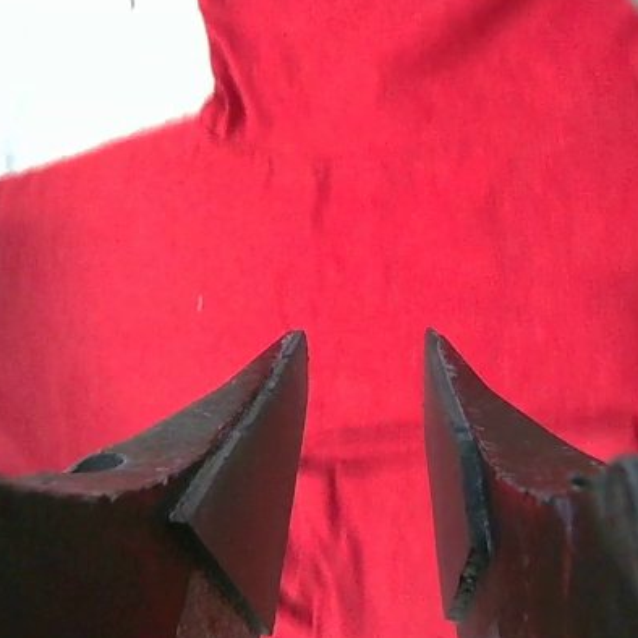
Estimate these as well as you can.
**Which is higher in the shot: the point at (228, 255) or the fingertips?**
the point at (228, 255)

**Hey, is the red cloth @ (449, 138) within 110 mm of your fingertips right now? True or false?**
false

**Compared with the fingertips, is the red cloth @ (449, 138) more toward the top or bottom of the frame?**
top

